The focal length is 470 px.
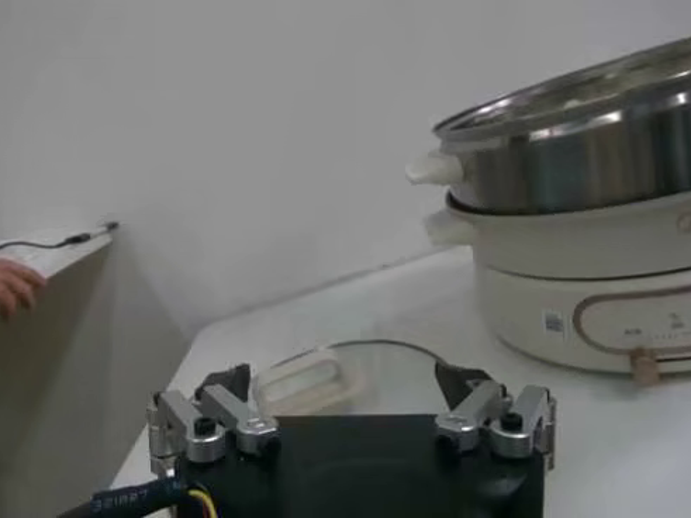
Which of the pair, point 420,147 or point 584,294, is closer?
point 584,294

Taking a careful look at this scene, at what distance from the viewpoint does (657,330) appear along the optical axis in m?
0.338

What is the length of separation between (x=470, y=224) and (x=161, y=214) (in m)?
0.549

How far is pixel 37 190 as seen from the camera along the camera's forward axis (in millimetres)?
753

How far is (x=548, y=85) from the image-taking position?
0.545 meters

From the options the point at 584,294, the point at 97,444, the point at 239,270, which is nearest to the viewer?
the point at 584,294

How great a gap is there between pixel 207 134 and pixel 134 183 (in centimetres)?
15.2

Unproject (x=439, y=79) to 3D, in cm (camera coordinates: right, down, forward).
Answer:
(13.9, -26.8, 70.8)

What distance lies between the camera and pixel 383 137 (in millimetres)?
734

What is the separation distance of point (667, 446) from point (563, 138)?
20.9cm

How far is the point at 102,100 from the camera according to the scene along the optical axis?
71.2cm

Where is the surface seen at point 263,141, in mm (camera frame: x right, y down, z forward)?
(-131, -186, 733)

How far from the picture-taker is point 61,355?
0.846 m

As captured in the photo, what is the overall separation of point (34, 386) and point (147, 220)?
1.407ft

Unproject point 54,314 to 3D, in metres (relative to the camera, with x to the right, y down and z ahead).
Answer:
(-0.541, 0.103, 0.820)

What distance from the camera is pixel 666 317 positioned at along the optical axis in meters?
0.334

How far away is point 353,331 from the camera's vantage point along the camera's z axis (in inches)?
24.05

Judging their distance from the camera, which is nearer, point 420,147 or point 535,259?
point 535,259

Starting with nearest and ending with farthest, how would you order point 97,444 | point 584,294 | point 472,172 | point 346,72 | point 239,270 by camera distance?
1. point 584,294
2. point 472,172
3. point 346,72
4. point 239,270
5. point 97,444

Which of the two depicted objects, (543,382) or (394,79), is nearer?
(543,382)

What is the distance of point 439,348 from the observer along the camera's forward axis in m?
0.505

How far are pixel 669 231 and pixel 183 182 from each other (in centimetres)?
65.6

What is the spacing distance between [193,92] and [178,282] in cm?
32.0
